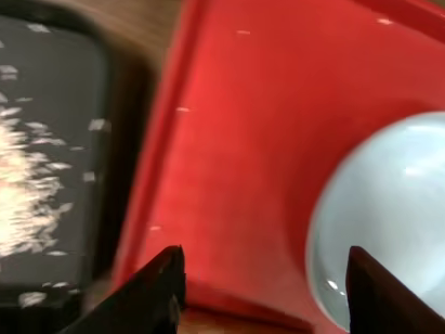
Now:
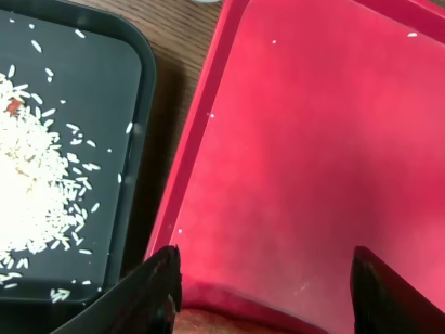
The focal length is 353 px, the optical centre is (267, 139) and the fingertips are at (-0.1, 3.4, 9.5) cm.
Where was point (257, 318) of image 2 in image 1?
[240, 313]
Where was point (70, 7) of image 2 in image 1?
[24, 0]
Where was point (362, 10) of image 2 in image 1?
out of view
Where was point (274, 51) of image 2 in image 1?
[243, 43]
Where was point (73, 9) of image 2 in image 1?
[27, 2]
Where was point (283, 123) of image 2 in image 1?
[256, 116]
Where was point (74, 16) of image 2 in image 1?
[29, 10]
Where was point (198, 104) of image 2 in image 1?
[167, 99]
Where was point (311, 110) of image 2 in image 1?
[284, 99]
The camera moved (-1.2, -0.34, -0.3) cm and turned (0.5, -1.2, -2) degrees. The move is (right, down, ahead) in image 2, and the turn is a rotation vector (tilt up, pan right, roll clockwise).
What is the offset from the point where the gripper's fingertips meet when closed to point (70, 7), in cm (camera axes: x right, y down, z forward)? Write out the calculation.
Same point in image 1: (24, 0)
Lens distortion: small
Corrected for the turn = (24, 0) rotated by (-0.5, 1.2, 2) degrees = (40, -3)
Shift in x = 40 − 70 = -30 px
Pixels from centre = 40 − 267 = -227 px
Depth = (focal length × move right − pixels from centre × move ahead) / shift = (353 × (-1.2) − (-227) × (-0.3)) / (-30) = (-423.6 − 68.1) / (-30) = -491.7 / (-30) = 16.4 cm
Right of the camera ≈ -9.3 cm
Down from the camera ≈ -6.2 cm
From the fingertips = (right, down, depth) − fingertips = (-9.3, -6.2, 16.4) − (-0.1, 3.4, 9.5) = (-9.2, -9.6, 6.9) cm
Would the fingertips close on that exact spot? no
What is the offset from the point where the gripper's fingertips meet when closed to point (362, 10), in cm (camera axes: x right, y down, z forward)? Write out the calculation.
Same point in image 1: out of view, so can't triangulate
Estimated depth ≈ 22.4 cm
Right of the camera = (x − centre x) × depth / focal length = (362 − 267) × 22.4 / 353 = 6.0 cm
Down from the camera = (y − centre y) × depth / focal length = (10 − 139) × 22.4 / 353 = -8.2 cm
From the fingertips = (right, down, depth) − fingertips = (6.0, -8.2, 22.4) − (-0.1, 3.4, 9.5) = (6.1, -11.6, 12.9) cm
Would the fingertips close on that exact spot? no
